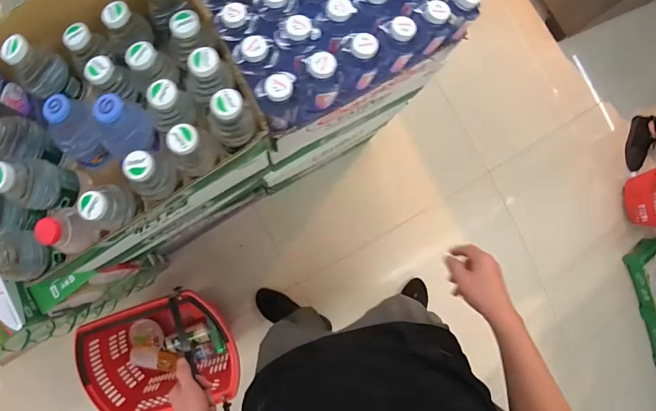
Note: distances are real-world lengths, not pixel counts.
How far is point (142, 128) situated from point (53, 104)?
0.139 m

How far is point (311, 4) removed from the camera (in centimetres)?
55.7

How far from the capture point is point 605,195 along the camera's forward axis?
1.532 m

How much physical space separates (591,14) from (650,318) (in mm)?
1318

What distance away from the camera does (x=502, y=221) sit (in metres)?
1.476

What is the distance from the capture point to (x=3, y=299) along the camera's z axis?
67.9cm

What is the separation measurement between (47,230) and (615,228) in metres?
1.919

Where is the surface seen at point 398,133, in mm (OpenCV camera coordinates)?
(254, -262, 1506)

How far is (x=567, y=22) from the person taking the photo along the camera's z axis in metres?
1.422

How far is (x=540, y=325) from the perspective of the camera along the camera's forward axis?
1449 mm

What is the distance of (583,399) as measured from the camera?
1484mm

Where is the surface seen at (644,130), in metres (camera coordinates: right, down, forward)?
(1.425, -0.351, 1.498)

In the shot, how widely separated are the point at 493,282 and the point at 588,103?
4.849 ft

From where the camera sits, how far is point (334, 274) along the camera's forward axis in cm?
141.8

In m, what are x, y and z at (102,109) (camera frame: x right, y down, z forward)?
(-0.248, -0.108, 0.412)

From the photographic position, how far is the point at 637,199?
4.645ft
